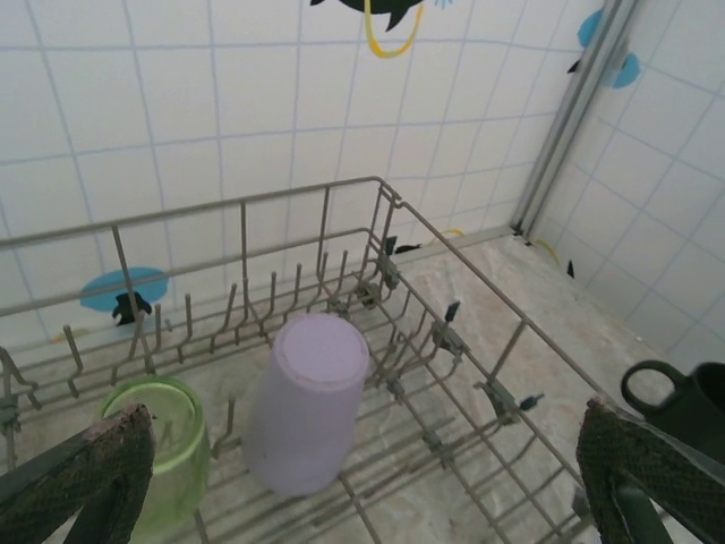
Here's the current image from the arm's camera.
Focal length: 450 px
Of the black mug and the translucent green cup located at 177,487, the more remote from the camera is the black mug.
In this image, the depth of the smooth lilac cup located at 298,439 is roughly 11.4 in.
The true width of the smooth lilac cup located at 298,439 is 2.7 in.
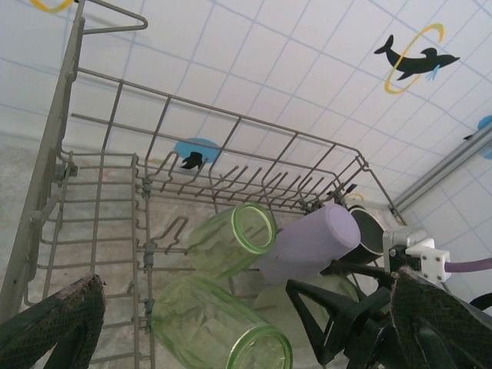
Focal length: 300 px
Of the green tumbler located at 226,244 and the dish rack, the more remote from the camera is the dish rack.
In this image, the depth of the lilac tumbler located at 318,238 is roughly 14.2 in.
The true width of the lilac tumbler located at 318,238 is 2.7 in.
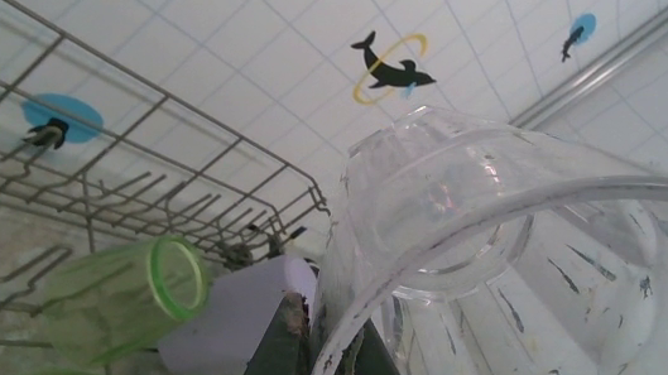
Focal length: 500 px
Of the dish rack and the green tumbler located at 114,301, the more remote from the camera is the dish rack.
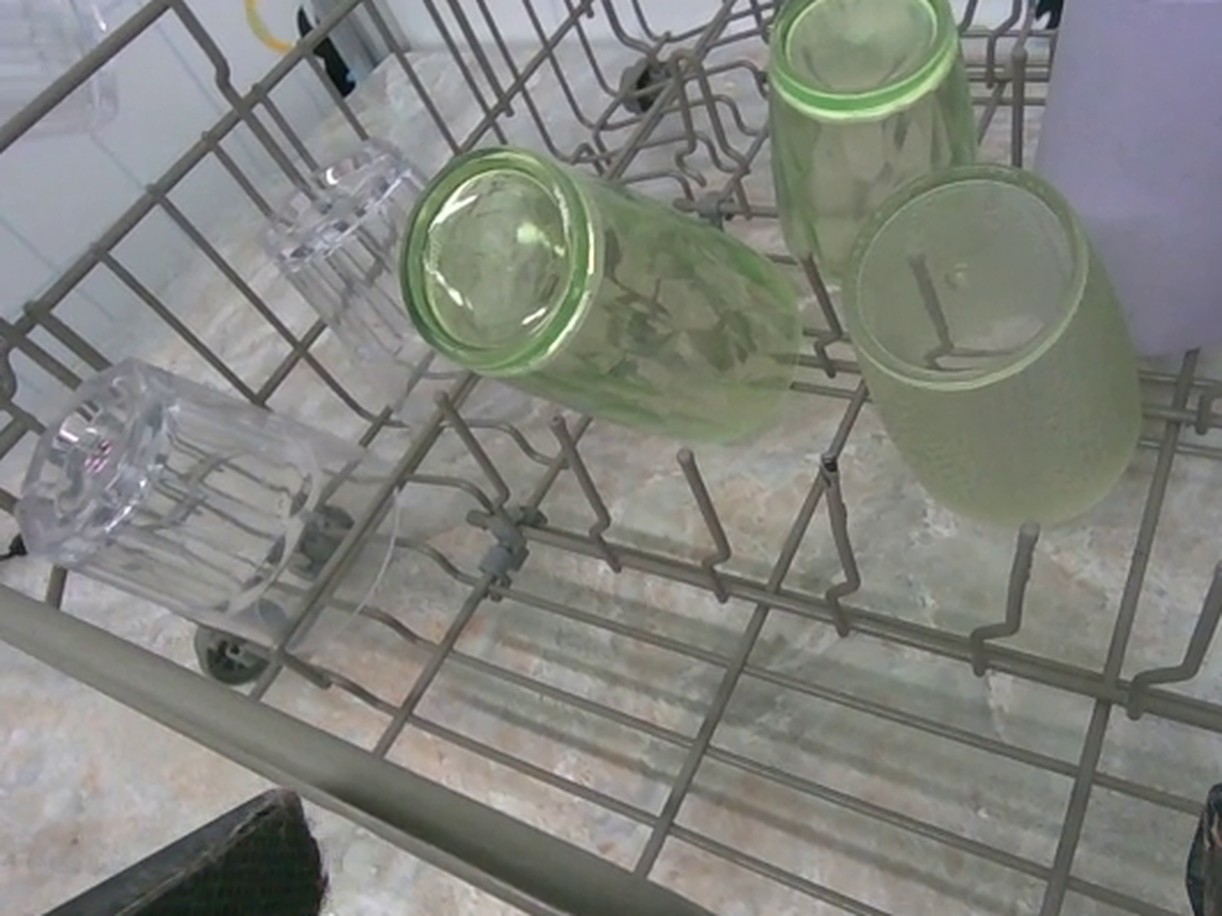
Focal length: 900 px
Of the dish rack and the green cup located at 564,284, the more remote from the camera is the dish rack.
